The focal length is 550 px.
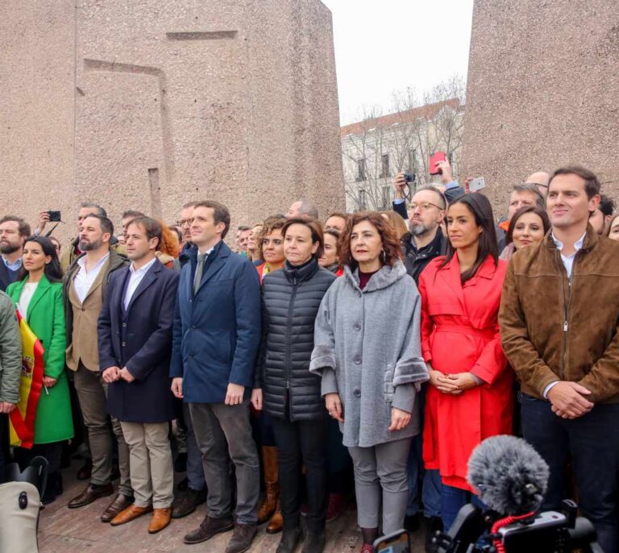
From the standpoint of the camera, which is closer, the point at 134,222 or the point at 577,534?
the point at 577,534

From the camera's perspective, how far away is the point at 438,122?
20.7 meters

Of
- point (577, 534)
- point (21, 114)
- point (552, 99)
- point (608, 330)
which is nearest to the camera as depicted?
point (577, 534)

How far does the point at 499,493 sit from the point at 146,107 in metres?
6.51

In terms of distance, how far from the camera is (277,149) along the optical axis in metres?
7.04

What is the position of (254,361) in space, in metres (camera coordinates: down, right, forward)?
(0.49, -0.32, 3.18)

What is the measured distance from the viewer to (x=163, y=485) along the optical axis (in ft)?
11.7

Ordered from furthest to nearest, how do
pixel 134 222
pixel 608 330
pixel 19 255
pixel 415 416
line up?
pixel 19 255 → pixel 134 222 → pixel 415 416 → pixel 608 330

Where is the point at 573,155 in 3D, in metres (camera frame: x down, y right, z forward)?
(-1.32, 2.90, 6.02)

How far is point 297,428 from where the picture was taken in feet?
10.1

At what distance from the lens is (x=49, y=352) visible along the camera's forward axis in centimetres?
398

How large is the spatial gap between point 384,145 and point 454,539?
23.6 metres

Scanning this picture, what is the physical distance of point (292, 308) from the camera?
312 centimetres

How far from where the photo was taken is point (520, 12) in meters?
6.35

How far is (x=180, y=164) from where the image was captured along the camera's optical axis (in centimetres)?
668

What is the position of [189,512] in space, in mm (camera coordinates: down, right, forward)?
(1570, -802, 3652)

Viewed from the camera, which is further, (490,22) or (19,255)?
(490,22)

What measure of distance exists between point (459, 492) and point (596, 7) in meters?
5.39

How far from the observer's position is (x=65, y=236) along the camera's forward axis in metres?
7.21

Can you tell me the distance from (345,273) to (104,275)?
1.94 meters

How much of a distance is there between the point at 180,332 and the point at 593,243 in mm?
2351

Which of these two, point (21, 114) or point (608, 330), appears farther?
point (21, 114)

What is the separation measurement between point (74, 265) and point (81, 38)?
3.91m
